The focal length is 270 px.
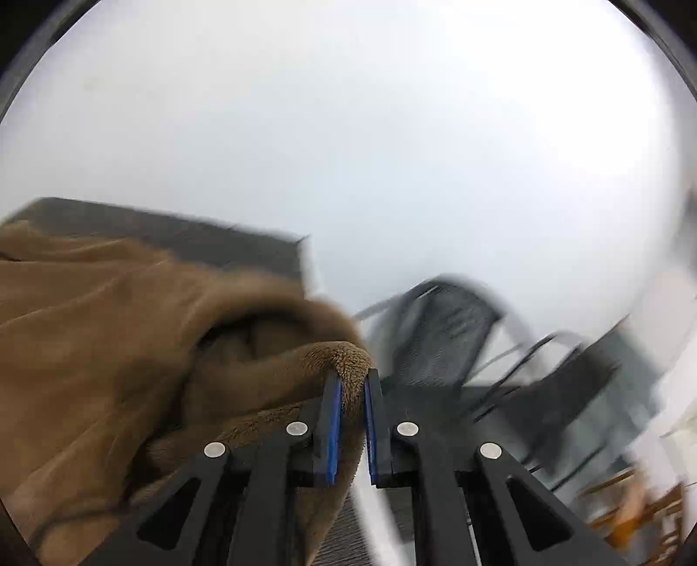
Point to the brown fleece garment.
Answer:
(109, 330)

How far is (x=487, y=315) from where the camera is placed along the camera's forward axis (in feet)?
2.268

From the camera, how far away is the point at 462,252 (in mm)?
641

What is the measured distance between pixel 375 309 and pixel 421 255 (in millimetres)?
178

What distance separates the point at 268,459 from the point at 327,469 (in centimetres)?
1.6

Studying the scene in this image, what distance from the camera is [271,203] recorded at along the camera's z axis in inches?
19.45

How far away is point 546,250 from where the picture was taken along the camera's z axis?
2.249 feet

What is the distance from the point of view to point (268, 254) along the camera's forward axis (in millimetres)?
470

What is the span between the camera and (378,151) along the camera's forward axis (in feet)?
1.553

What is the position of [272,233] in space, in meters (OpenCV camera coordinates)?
(-0.167, -0.140, 0.531)

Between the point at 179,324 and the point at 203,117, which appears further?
the point at 203,117

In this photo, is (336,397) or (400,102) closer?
(336,397)

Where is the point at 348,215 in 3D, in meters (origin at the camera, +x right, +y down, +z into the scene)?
(-0.009, -0.178, 0.540)

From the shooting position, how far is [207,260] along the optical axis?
0.377 m

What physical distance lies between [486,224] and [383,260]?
0.952 feet

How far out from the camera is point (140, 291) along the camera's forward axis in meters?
0.183

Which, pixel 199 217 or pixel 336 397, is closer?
pixel 336 397

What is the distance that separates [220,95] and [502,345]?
111.6cm
